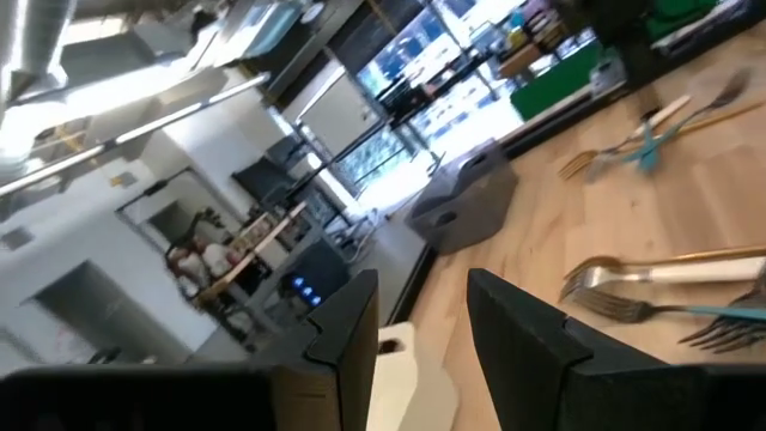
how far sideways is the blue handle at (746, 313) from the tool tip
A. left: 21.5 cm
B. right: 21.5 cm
B. right: 21.5 cm
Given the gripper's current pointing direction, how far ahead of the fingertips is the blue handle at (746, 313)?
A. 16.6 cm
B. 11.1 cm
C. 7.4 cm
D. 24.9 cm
B. 11.1 cm
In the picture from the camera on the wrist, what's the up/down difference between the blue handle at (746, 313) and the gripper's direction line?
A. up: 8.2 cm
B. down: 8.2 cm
B. down: 8.2 cm
